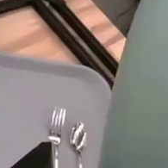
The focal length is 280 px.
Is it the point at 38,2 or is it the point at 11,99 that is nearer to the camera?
the point at 11,99

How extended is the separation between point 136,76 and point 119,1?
2.430 meters

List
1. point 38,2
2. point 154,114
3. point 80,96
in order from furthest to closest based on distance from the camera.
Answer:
point 38,2 > point 80,96 > point 154,114

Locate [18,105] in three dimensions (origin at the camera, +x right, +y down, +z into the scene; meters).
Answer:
(-0.121, 0.040, 0.503)

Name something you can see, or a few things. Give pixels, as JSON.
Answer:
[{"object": "fork", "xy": [57, 141]}]

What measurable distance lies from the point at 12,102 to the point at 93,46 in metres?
0.257

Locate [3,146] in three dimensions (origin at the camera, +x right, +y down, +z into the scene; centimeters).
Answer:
(-13.3, 10.4, 44.8)

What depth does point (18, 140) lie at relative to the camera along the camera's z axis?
1.529ft

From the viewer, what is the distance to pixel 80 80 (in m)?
0.606

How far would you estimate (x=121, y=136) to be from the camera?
0.240 feet

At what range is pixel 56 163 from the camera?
47.5 cm

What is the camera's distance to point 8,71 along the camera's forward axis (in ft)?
1.748

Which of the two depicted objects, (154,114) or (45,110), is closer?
(154,114)

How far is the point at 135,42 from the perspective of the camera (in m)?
0.077

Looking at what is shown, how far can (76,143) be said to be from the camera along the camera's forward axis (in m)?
0.513

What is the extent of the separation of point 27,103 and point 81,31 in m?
0.248

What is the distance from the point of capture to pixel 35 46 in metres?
0.605

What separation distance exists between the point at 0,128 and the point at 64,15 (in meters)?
0.337
